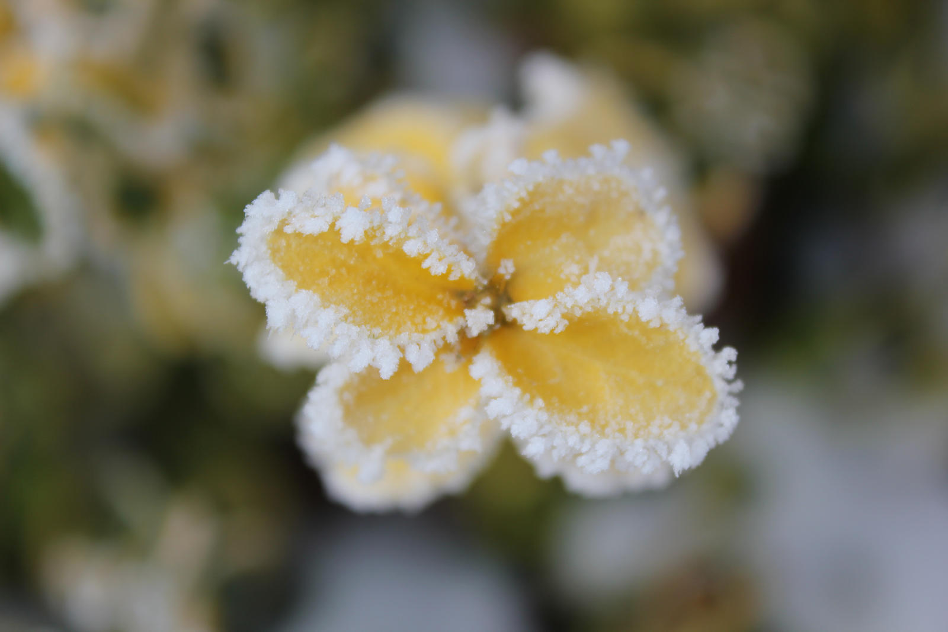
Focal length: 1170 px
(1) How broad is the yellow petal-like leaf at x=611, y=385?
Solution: 1.3 cm
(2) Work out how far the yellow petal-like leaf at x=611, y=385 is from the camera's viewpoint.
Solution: 7.2 cm
